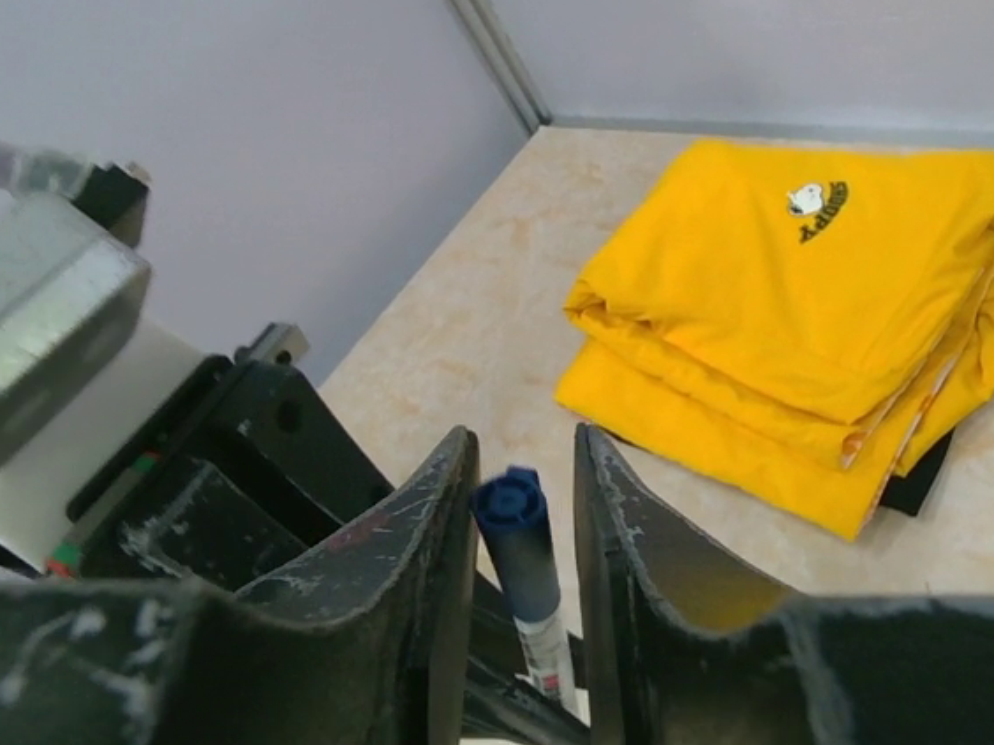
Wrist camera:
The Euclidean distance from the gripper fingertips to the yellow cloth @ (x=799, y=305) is 0.400m.
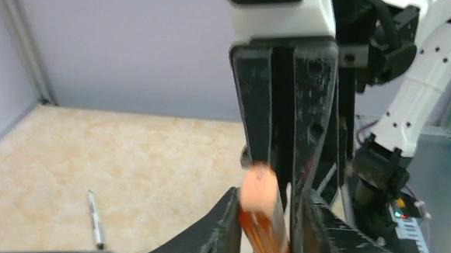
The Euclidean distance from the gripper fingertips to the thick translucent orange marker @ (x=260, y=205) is 0.028m.
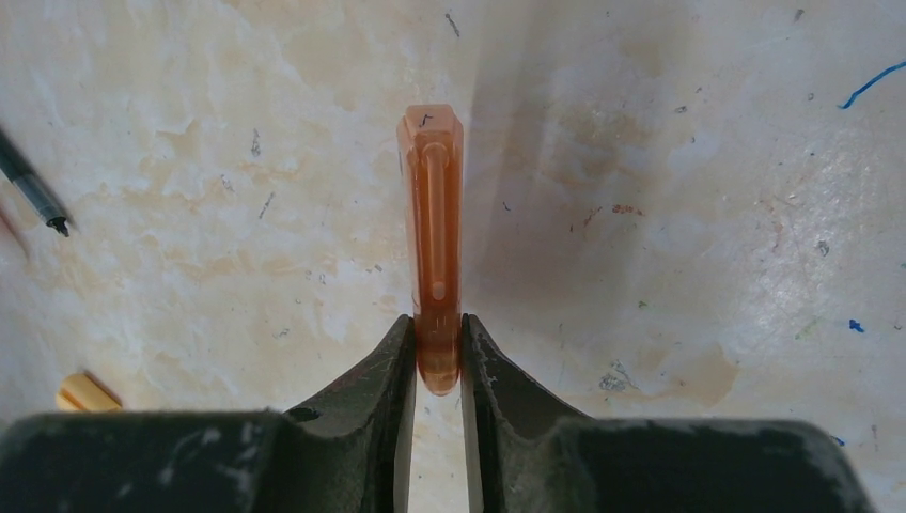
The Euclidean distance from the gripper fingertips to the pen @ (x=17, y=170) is 0.259m.
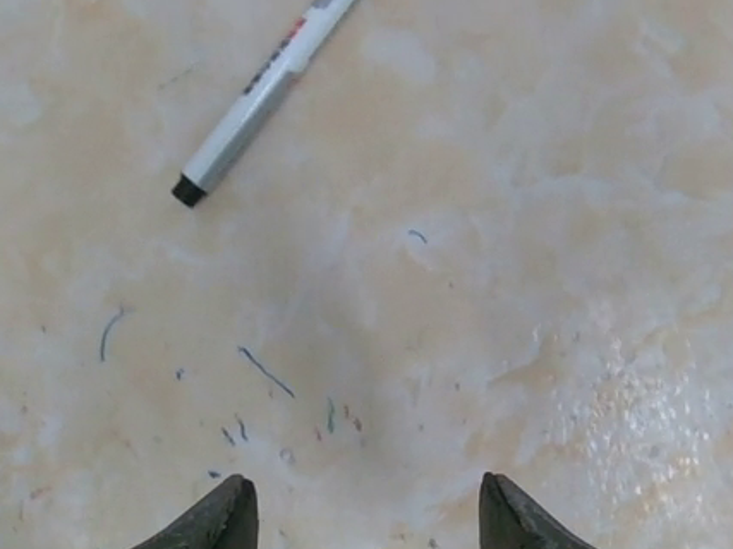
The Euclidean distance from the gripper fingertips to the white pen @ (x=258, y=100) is 0.145m.
